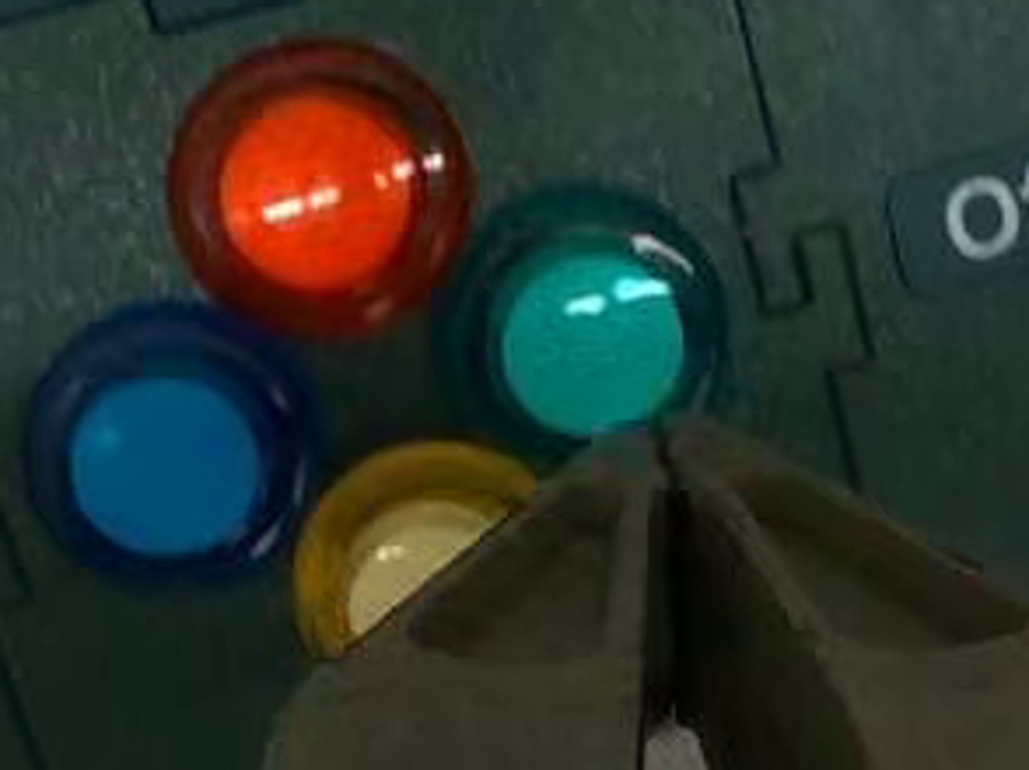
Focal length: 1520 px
The true width of the blue button located at (166,453) is 0.8 inches.
As the crow flies, the green button located at (589,316) to the blue button located at (166,453) is 1.8 inches.
